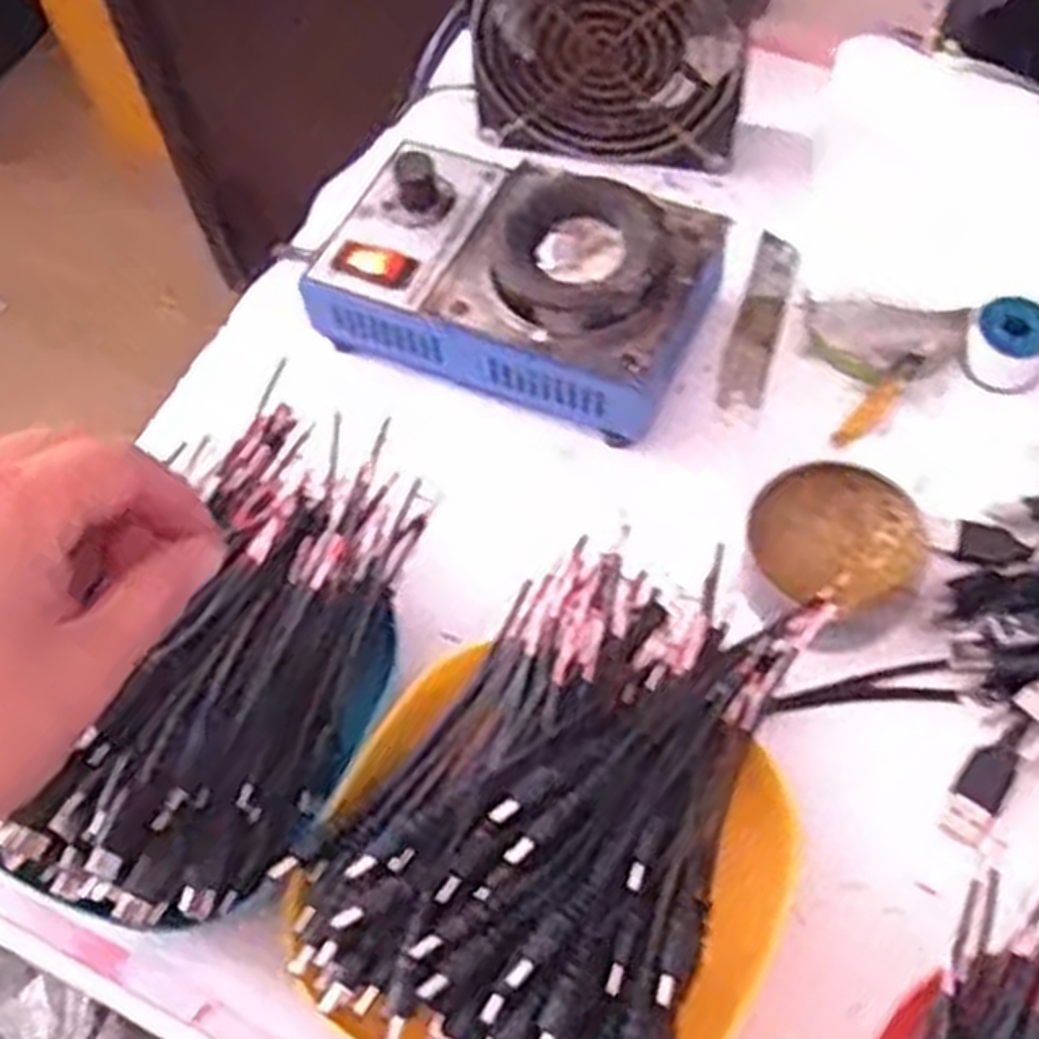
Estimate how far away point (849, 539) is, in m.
0.45
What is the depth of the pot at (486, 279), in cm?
50.3
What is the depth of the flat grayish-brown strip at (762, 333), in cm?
52.8
